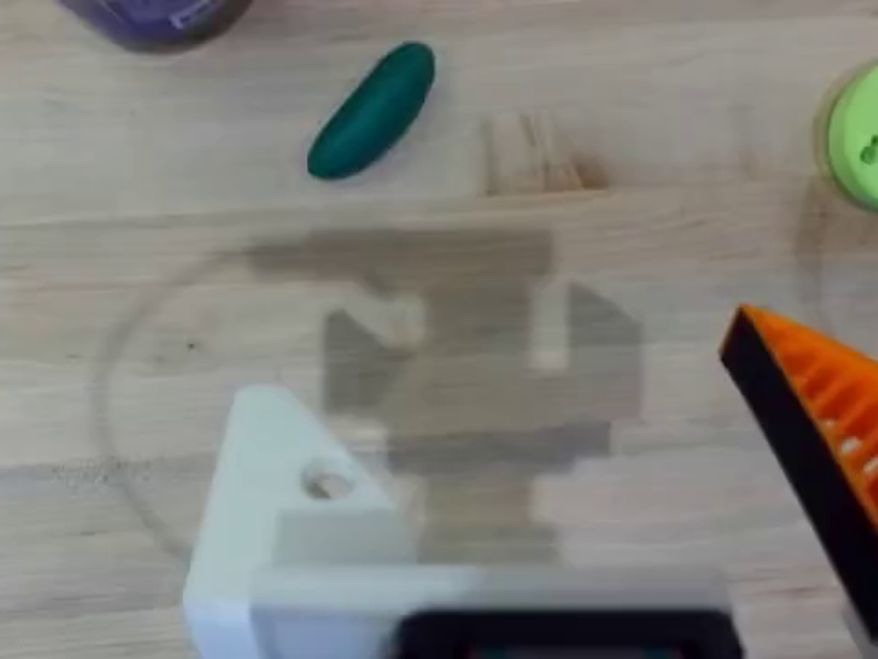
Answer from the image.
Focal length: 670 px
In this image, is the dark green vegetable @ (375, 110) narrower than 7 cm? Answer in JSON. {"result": true}
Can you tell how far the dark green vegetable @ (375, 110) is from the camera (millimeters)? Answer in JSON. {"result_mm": 373}
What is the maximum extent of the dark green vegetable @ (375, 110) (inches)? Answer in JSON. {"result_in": 3.8}
